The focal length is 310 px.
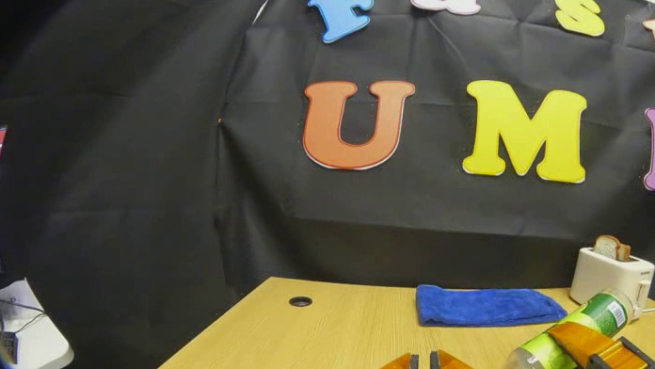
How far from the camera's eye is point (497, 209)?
642 mm

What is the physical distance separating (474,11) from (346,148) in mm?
654

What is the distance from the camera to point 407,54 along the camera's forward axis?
80.3 cm

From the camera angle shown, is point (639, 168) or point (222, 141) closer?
point (639, 168)

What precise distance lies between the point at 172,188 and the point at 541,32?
3.870 feet

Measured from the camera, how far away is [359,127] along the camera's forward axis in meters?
0.81

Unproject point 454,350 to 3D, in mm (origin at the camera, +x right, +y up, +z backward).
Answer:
(192, -308, -388)

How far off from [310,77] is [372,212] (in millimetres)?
514

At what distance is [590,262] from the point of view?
46.5cm

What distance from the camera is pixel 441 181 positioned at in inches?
27.73

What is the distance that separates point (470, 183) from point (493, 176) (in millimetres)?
64

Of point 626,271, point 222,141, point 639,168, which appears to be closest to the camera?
point 626,271

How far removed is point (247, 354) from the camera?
0.41 meters

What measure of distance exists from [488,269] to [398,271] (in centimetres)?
23.4

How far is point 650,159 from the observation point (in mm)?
463

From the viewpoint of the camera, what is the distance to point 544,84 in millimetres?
632

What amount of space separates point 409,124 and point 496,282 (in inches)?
20.65

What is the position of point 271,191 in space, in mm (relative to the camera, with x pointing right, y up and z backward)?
(-160, -19, -850)

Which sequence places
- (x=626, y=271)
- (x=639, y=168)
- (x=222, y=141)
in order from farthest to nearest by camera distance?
(x=222, y=141) > (x=639, y=168) > (x=626, y=271)

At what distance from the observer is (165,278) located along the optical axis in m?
0.71

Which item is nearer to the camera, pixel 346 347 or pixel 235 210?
pixel 346 347

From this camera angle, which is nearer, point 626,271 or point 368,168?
point 626,271

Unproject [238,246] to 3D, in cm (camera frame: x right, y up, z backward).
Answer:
(-28.0, -19.8, -88.2)
